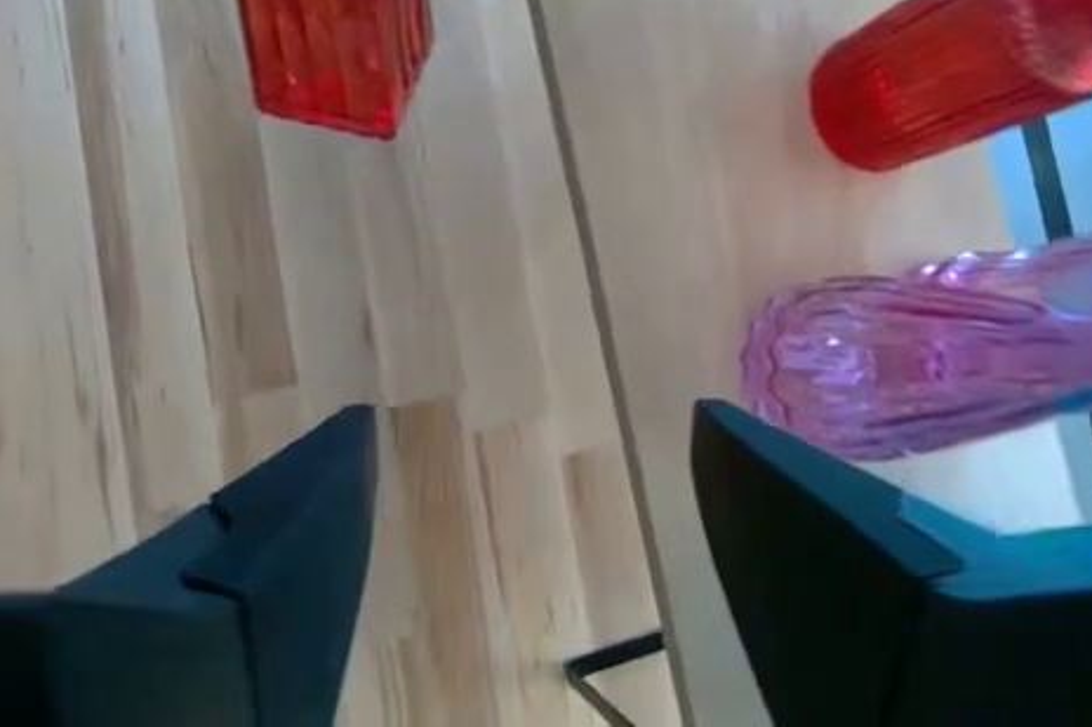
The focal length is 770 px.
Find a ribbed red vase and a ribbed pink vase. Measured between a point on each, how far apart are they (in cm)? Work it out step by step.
Ribbed red vase: at (337, 24), depth: about 22.4 cm
Ribbed pink vase: at (923, 361), depth: about 23.9 cm
Gap in the image plane: about 20.8 cm
Depth gap = 23.9 - 22.4 = 1.5 cm
Straight-line distance = sqrt(gap in the image plane^2 + depth gap^2) = sqrt(20.8^2 + 1.5^2) = 20.9 cm
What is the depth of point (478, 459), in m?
0.42
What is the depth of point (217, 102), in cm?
40.3
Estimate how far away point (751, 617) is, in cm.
8.6
